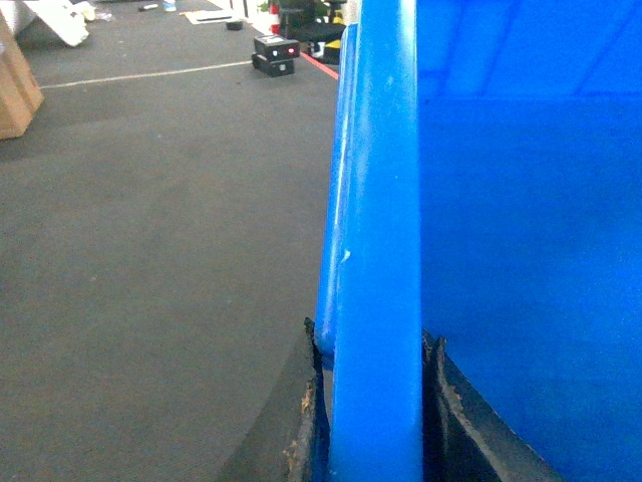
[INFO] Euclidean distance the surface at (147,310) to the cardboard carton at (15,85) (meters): 0.818
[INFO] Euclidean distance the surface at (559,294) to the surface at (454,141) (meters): 0.122
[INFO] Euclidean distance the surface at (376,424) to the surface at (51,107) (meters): 1.268
